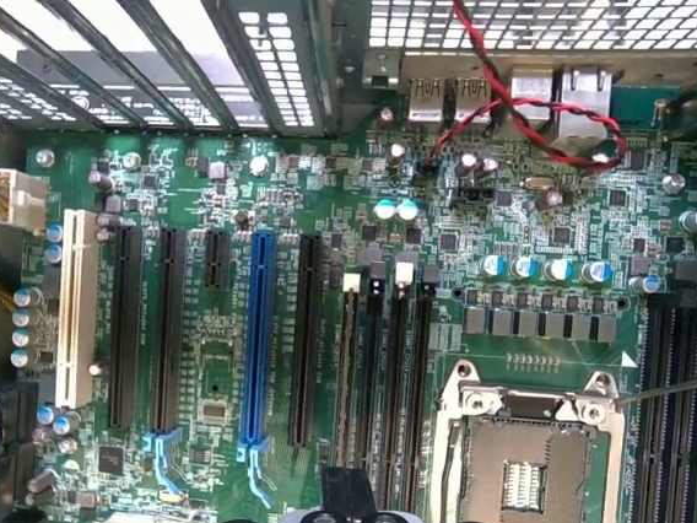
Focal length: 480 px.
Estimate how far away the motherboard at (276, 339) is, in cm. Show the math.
True size ≈ 27.1 cm
Edge pixels: (21, 345), (647, 331)
Size in the image = sqrt((647 - 21)^2 + (345 - 331)^2) = 626 px
Depth = focal length * true size / size in the image = 480 * 27.1 / 626 = 20.8 cm
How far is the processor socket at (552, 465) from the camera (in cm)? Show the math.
True size ≈ 7.7 cm
Edge pixels: (434, 453), (620, 472)
Size in the image = sqrt((620 - 434)^2 + (472 - 453)^2) = 187 px
Depth = focal length * true size / size in the image = 480 * 7.7 / 187 = 19.8 cm
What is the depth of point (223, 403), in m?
0.22
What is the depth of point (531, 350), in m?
0.20
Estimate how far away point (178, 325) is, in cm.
21.6
